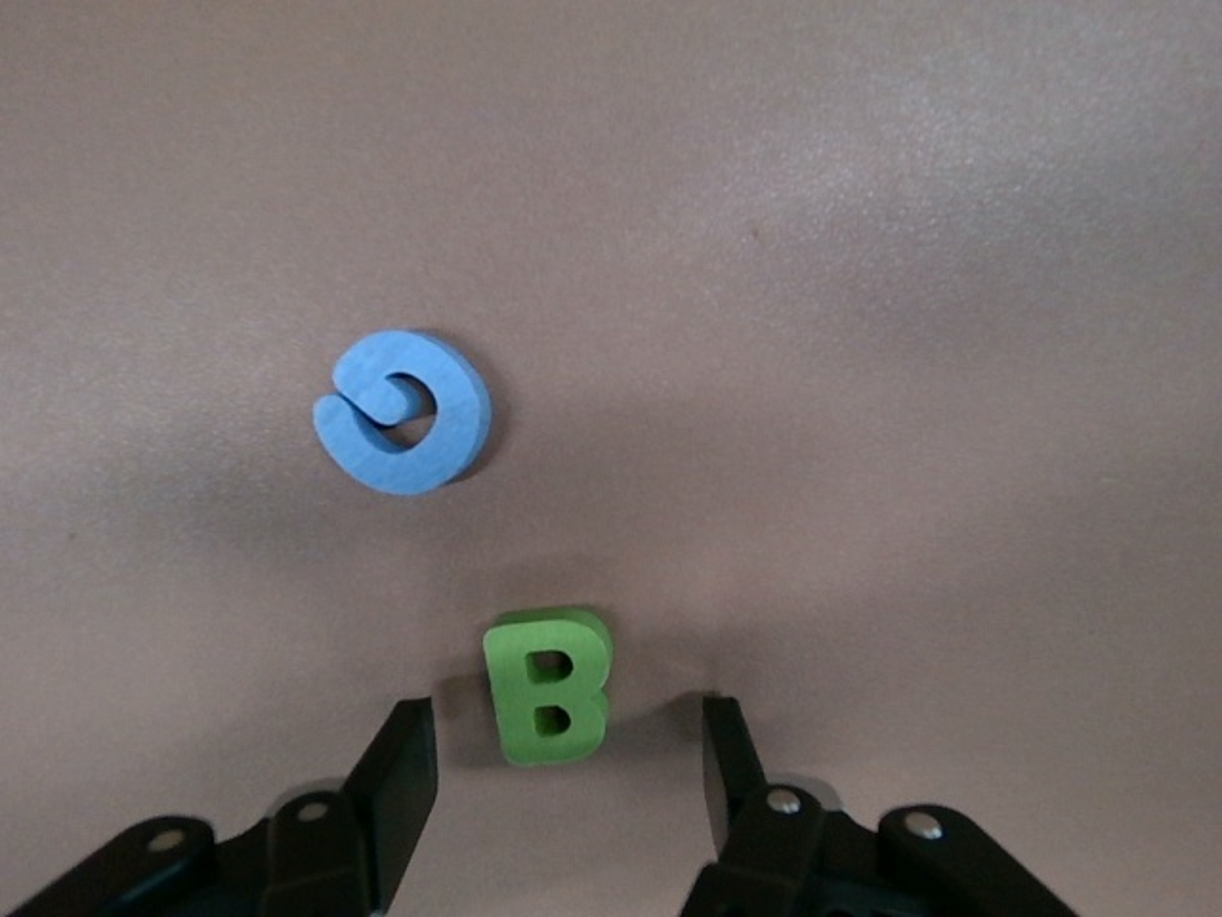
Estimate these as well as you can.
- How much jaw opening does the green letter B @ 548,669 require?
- 23 millimeters
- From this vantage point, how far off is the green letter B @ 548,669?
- 154 millimeters
